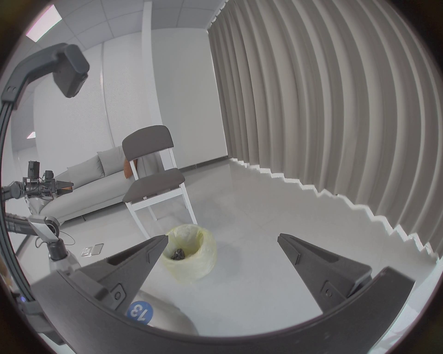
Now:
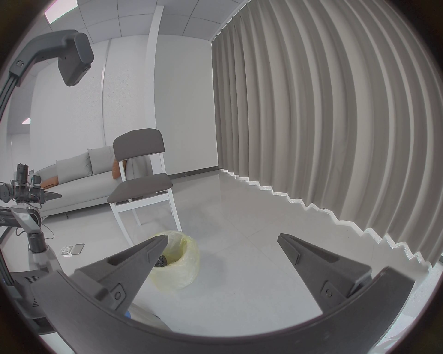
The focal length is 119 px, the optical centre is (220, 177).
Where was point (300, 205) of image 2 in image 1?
[312, 192]
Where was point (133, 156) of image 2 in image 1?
[143, 154]
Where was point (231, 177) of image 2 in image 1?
[241, 166]
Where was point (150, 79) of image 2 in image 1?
[150, 76]
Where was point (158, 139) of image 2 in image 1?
[166, 134]
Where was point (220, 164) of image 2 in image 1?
[229, 154]
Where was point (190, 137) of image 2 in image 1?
[197, 129]
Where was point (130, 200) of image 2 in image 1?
[145, 198]
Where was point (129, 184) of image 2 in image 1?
[142, 182]
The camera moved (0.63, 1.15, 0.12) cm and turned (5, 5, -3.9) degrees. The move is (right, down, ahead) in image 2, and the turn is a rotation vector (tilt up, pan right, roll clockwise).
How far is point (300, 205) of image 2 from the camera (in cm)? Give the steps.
In image 1: (312, 192)
Lens distortion: too large to triangulate
Estimated depth ~ 104.9 cm
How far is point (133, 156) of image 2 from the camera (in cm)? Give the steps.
In image 1: (143, 154)
Lens distortion: too large to triangulate
Estimated depth ~ 77.9 cm
